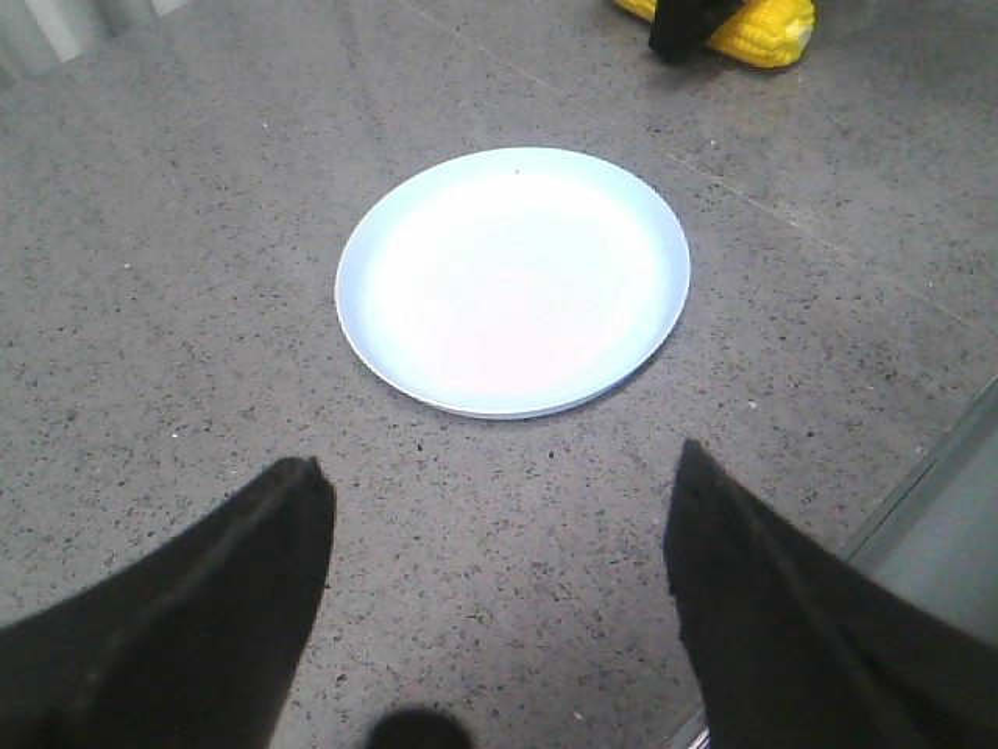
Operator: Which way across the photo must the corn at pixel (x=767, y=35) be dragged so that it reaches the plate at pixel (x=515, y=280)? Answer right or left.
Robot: left
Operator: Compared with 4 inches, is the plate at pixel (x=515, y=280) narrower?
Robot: no
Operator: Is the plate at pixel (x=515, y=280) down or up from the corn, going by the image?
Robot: down
